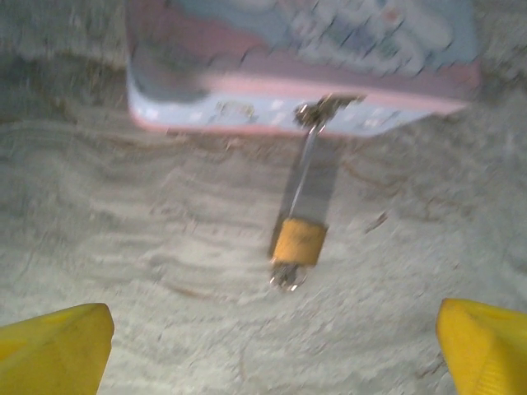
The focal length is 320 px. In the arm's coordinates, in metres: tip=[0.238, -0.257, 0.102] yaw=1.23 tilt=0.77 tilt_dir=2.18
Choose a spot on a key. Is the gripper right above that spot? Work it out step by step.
Key: pixel (285, 282)
Where the gripper would land: (187, 284)
Gap right in the image: about 0.058 m
Gap up in the image: about -0.003 m
Image right, in the arm's axes = (cos(yaw), sin(yaw)) = (cos(1.23), sin(1.23)) = (0.334, 0.942)
Image up, in the arm's axes = (-sin(yaw), cos(yaw)) = (-0.942, 0.334)
Move = gap right * image right + gap up * image up = 0.058 * (0.334, 0.942) + (-0.003) * (-0.942, 0.334) = (0.022, 0.054) m
Target = tip + move = (0.238, -0.257) + (0.022, 0.054) = (0.260, -0.203) m
Length of the move = sqrt(0.022^2 + 0.054^2) = 0.058 m
Lined up (within 0.02 m)? 0.058 >= 0.02, so no
